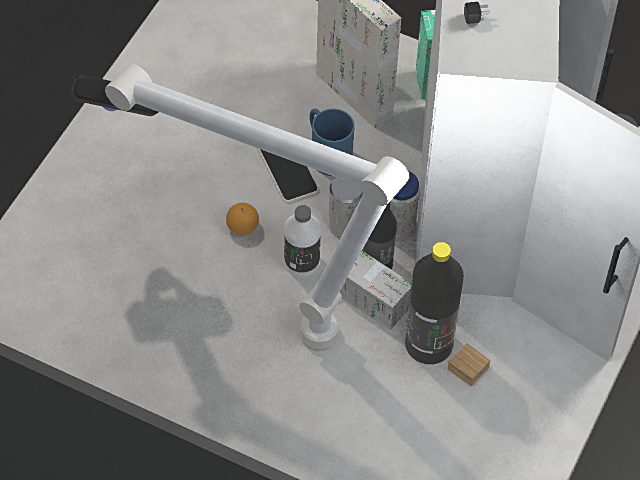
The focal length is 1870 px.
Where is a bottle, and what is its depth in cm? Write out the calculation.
Position in the image: (434, 306)
Endpoints: (410, 300), (458, 306)
Span in the image = sqrt((458 - 410)**2 + (306 - 300)**2) = 48 px
Physical span ~ 8.3 cm
Depth = focal length * physical span / span in the image = 1870 * 8.3 / 48 = 323.4 cm
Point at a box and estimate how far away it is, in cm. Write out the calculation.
Position in the image: (377, 290)
Endpoints: (364, 311), (391, 270)
Span in the image = sqrt((391 - 364)**2 + (311 - 270)**2) = 49 px
Physical span ~ 9.3 cm
Depth = focal length * physical span / span in the image = 1870 * 9.3 / 49 = 354.9 cm
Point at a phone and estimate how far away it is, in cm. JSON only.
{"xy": [289, 177], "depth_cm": 361.6}
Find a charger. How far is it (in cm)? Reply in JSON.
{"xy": [474, 12], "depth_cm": 299.6}
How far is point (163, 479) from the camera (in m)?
3.11
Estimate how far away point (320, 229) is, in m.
3.42
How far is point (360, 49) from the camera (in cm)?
355.9
